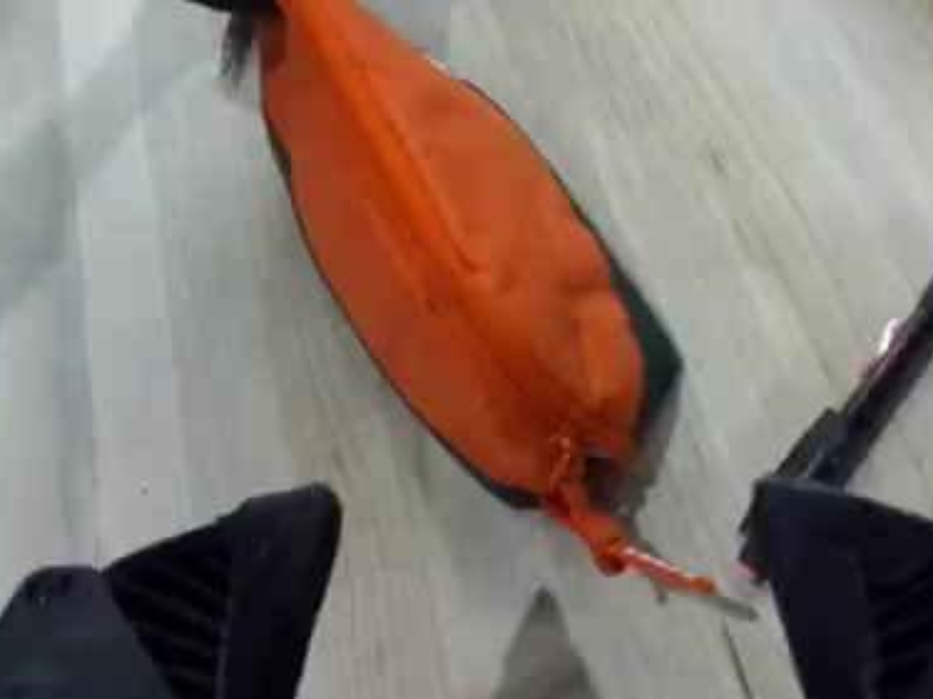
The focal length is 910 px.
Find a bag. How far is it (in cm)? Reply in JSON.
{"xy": [506, 322], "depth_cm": 24.0}
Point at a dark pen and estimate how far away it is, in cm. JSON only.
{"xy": [824, 458], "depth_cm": 26.6}
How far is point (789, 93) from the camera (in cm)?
31.8
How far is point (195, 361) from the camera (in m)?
0.385
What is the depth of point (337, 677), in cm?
31.3
